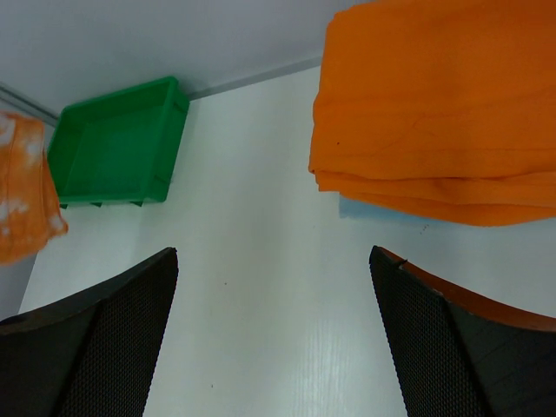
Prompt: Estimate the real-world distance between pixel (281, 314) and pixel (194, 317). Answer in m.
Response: Roughly 0.145 metres

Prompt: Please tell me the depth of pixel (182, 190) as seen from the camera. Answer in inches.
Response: Roughly 23.9 inches

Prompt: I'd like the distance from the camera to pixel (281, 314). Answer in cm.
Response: Roughly 44.4 centimetres

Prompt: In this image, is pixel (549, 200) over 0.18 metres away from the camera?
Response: Yep

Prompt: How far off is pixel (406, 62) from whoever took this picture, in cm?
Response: Roughly 35.2 centimetres

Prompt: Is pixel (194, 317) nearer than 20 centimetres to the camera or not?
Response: Nope

